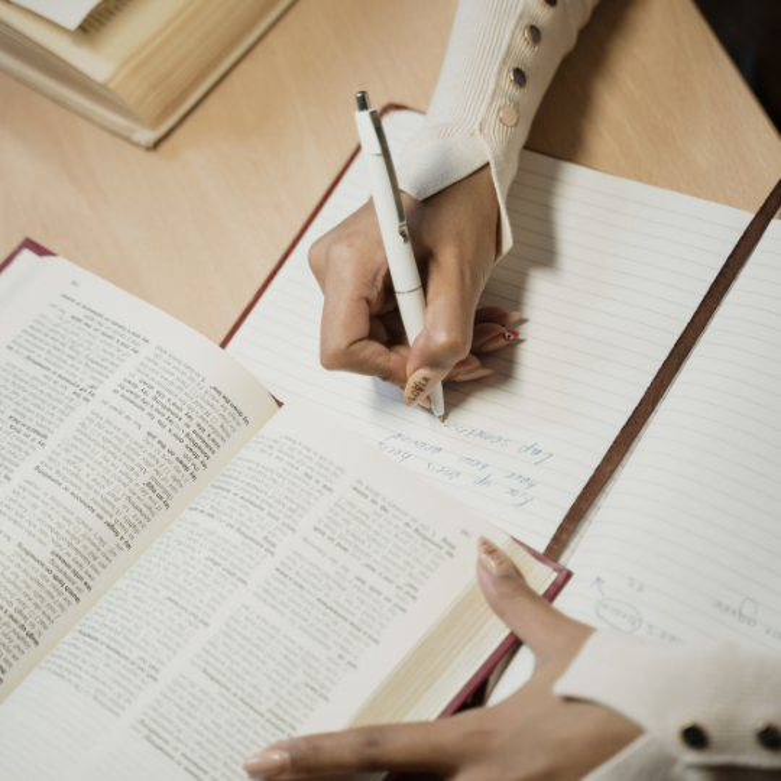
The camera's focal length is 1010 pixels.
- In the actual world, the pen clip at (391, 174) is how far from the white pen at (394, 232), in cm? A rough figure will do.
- 2 cm
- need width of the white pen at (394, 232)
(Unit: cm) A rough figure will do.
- 1 cm
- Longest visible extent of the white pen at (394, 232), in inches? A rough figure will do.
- 5 in
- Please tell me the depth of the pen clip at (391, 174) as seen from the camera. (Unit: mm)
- 372 mm
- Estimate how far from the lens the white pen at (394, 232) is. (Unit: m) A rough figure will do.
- 0.38 m
